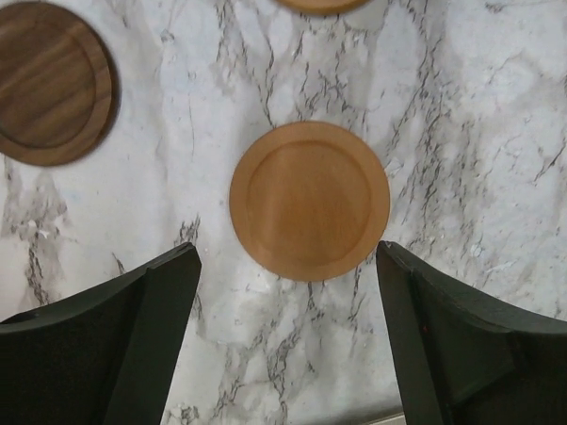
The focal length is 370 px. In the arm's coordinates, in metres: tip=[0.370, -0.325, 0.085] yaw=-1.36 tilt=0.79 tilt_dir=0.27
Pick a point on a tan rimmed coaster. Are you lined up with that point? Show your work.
Tan rimmed coaster: pixel (311, 187)
Spot straight below the gripper: (298, 227)
Offset right in the picture ≈ 0.008 m
Offset up in the picture ≈ 0.022 m
Picture right, in the arm's axes = (cos(yaw), sin(yaw)) = (cos(-1.36), sin(-1.36)) = (0.209, -0.978)
Picture up, in the arm's axes = (-sin(yaw), cos(yaw)) = (0.978, 0.209)
Move = offset right × picture right + offset up × picture up = 0.008 × (0.209, -0.978) + 0.022 × (0.978, 0.209) = (0.023, -0.003) m
Target = tip + move = (0.370, -0.325) + (0.023, -0.003) = (0.393, -0.328) m
Distance to move = √(0.023² + (-0.003)²) = 0.023 m
Lined up (within 0.02 m)? 0.023 ≥ 0.02, so no
